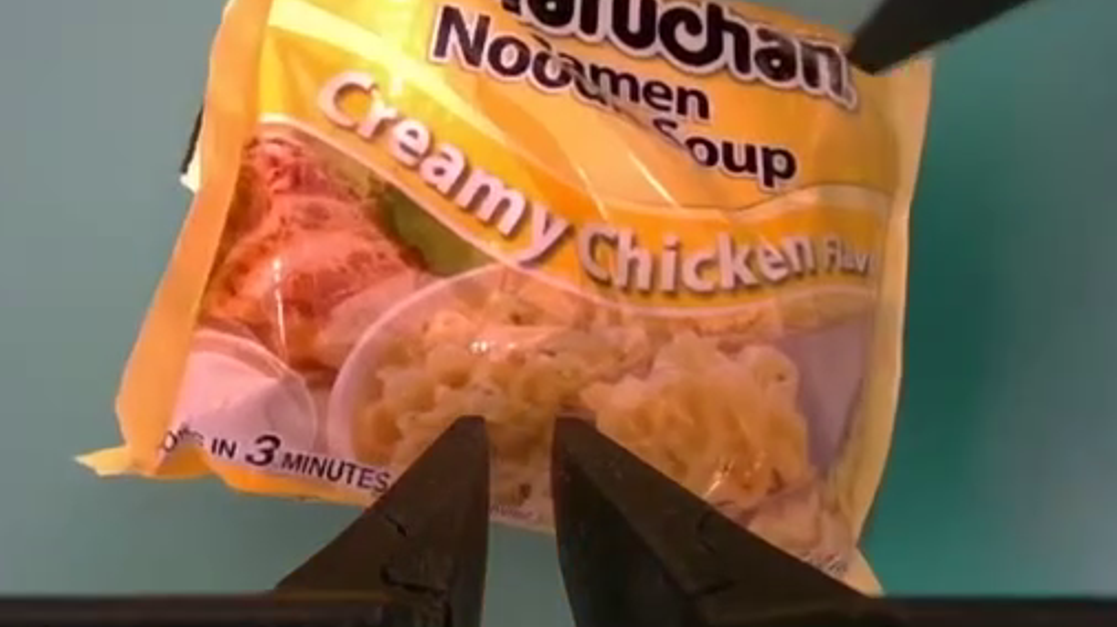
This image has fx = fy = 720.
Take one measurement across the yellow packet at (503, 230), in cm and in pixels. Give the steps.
Physical size ~ 11.7 cm
Edges: (199, 184), (905, 291)
Apparent size = sqrt((905 - 199)**2 + (291 - 184)**2) = 714 px
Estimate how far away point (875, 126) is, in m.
0.122
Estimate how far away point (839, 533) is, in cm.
11.3
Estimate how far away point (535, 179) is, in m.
0.100
